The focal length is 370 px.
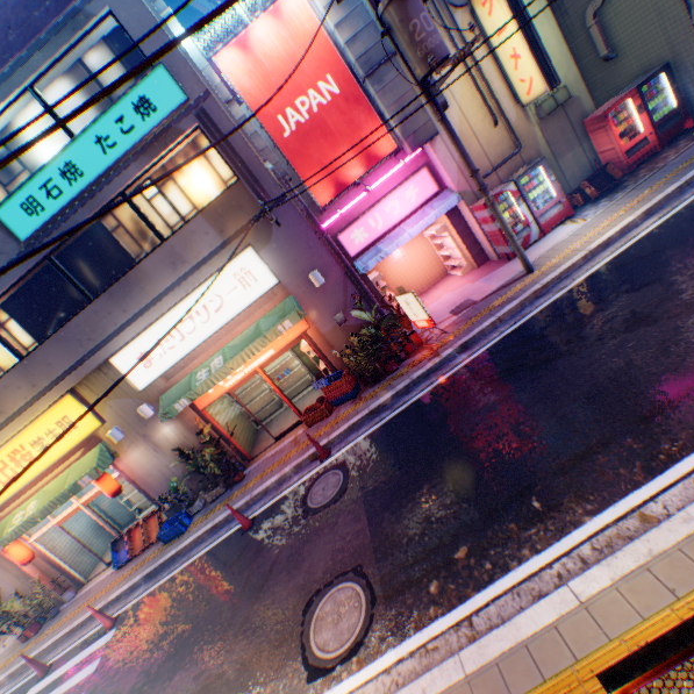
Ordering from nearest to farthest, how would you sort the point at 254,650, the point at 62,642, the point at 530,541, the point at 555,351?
1. the point at 530,541
2. the point at 254,650
3. the point at 555,351
4. the point at 62,642

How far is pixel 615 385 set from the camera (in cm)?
582

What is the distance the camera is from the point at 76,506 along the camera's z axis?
1226cm

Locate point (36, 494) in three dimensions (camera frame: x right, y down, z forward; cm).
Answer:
(-987, 469, 1171)

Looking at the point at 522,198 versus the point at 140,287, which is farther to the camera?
the point at 522,198

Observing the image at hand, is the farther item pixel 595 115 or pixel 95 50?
pixel 595 115

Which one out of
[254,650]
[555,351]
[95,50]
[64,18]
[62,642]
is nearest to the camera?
[254,650]

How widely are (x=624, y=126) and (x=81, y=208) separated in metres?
15.9

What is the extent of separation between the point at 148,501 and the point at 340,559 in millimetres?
12660

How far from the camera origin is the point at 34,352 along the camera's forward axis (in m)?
10.6

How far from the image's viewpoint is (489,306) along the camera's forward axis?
1046 cm

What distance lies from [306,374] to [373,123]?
9.01m

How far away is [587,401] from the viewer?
233 inches

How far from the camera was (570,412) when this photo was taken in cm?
596

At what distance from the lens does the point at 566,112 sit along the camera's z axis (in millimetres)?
12040

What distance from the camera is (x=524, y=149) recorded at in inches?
481

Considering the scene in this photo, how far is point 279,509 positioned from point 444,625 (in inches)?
218

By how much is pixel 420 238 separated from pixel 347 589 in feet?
41.6

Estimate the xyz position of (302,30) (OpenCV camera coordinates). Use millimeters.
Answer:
(-1254, -8944, 10584)

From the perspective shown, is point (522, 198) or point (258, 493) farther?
point (522, 198)

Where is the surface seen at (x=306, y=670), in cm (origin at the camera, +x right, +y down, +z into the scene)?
(-58, 456, 521)

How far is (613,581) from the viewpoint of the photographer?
12.0 ft

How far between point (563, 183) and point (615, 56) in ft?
14.1
